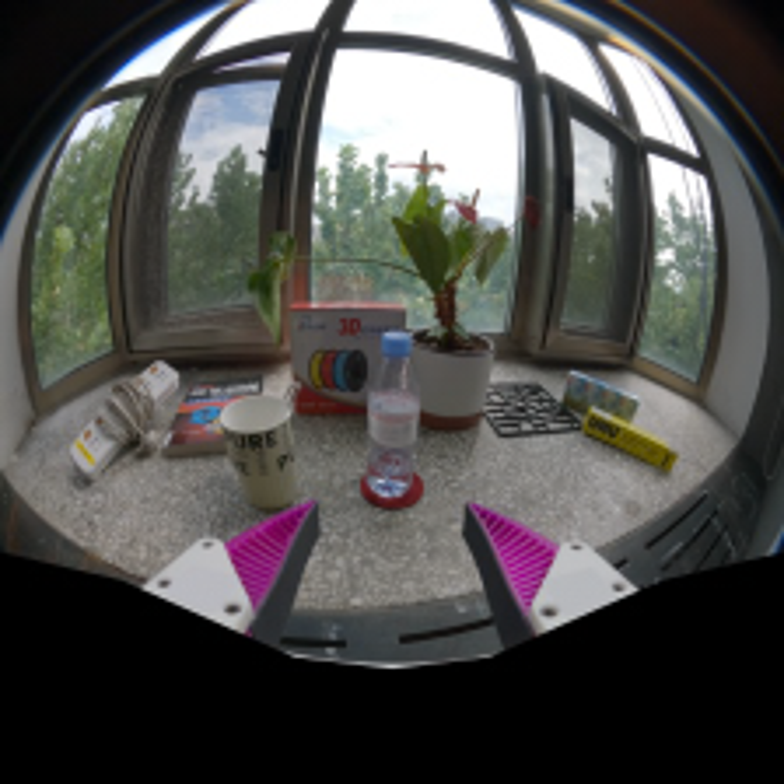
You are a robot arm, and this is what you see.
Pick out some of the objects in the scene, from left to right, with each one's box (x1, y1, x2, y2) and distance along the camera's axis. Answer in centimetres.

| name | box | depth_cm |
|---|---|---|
| book | [161, 378, 262, 458] | 46.6 |
| white mug | [220, 388, 298, 511] | 30.4 |
| potted plant | [248, 154, 518, 430] | 41.8 |
| red cardboard box | [290, 301, 406, 413] | 54.0 |
| red round coaster | [360, 472, 424, 511] | 41.0 |
| clear plastic water bottle | [368, 332, 420, 497] | 33.9 |
| black lattice trivet | [483, 382, 581, 438] | 66.2 |
| small blue box | [564, 371, 640, 420] | 63.9 |
| yellow glue box | [581, 406, 679, 472] | 53.5 |

